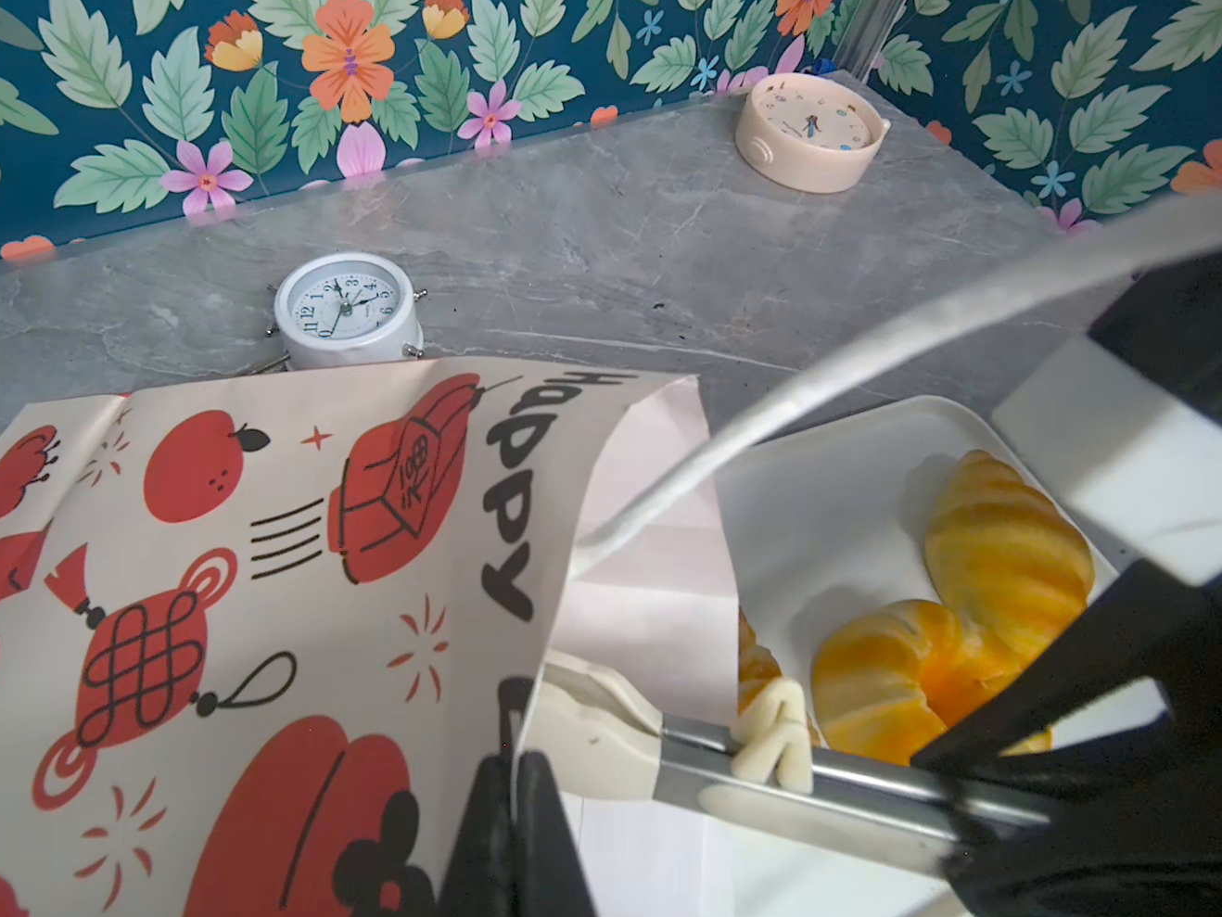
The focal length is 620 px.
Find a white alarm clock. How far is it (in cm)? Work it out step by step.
Location: (347, 319)
Endpoints: (274, 314), (415, 303)
Span in pixels = √((415 - 274)² + (314 - 303)²) = 141 px
Real span ≈ 8.0 cm
Distance = focal length · real span / span in pixels = 620 · 8.0 / 141 = 35.2 cm
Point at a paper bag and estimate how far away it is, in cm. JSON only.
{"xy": [137, 736], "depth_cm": 15.6}
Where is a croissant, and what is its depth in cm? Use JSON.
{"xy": [1009, 558], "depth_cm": 32.0}
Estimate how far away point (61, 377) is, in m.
0.374
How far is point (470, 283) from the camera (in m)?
0.453
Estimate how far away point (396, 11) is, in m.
0.461
